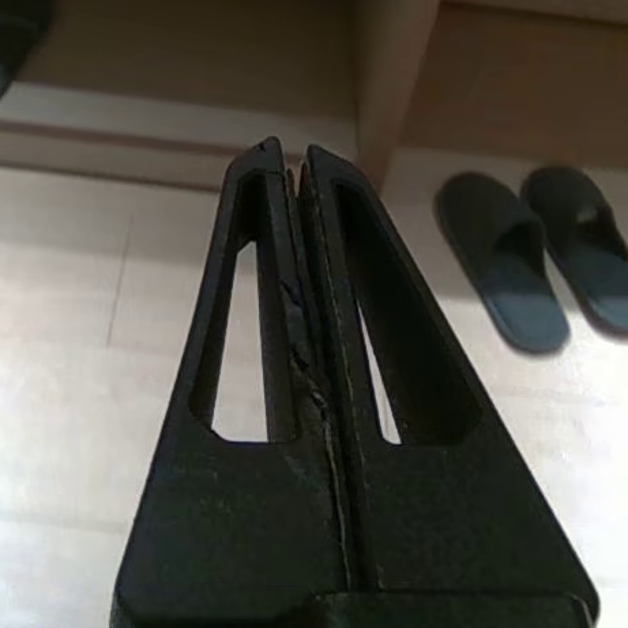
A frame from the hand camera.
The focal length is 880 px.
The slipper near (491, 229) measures 9.7 centimeters across.
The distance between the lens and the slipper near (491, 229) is 102.0 centimeters.
